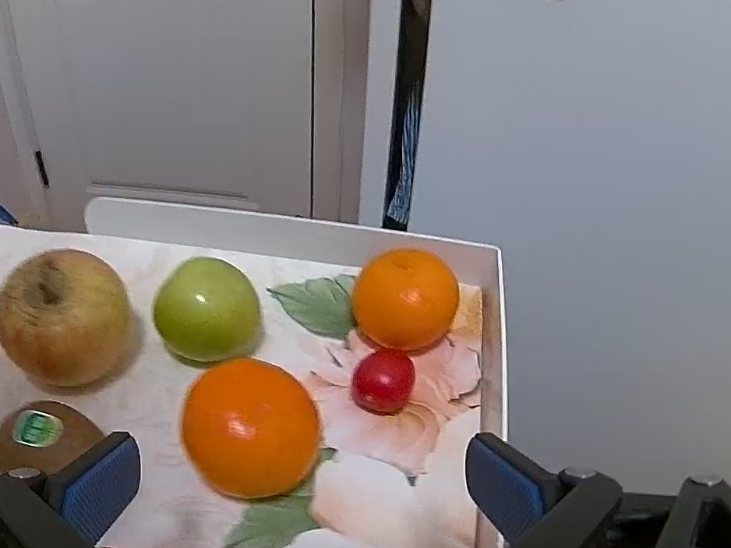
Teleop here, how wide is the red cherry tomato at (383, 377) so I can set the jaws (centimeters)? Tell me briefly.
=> Around 3.0 cm across.
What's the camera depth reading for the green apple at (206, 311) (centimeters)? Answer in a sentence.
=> The depth is 28.3 cm.
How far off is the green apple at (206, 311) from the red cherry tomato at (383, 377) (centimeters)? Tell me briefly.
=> 9.2 cm or so.
